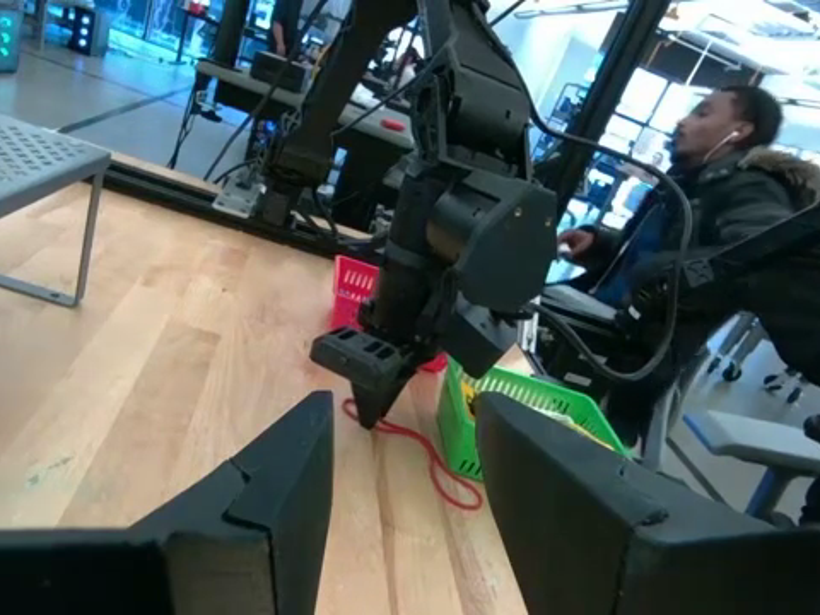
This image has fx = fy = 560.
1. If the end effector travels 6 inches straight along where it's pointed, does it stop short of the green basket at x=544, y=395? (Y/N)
Y
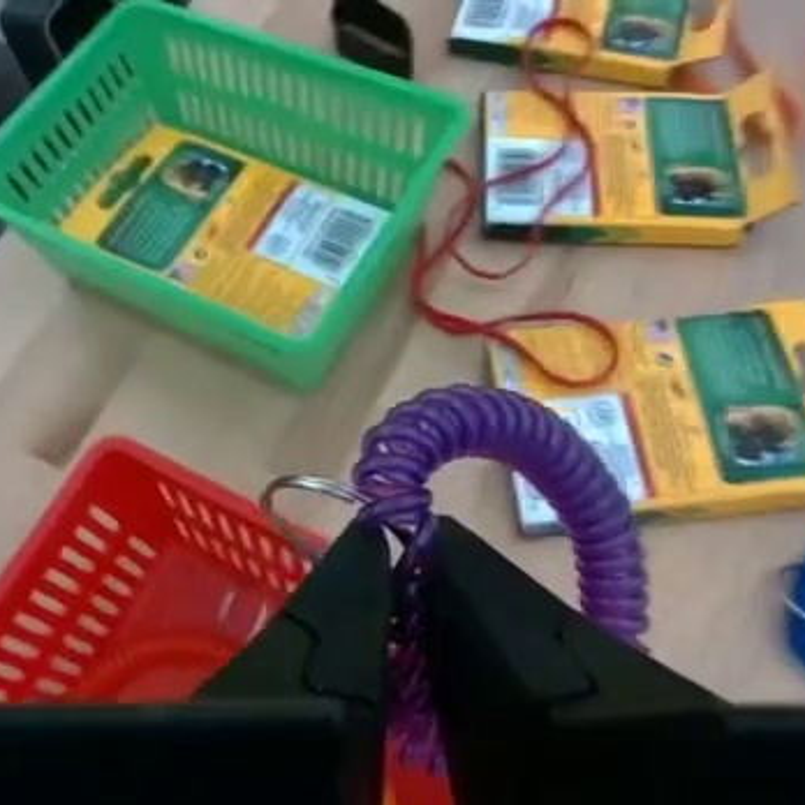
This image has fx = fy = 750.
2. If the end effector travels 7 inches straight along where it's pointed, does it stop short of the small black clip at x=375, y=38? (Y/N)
Y
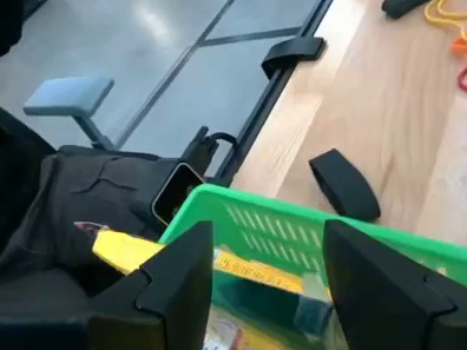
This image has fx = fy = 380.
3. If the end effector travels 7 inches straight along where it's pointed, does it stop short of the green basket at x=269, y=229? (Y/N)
N
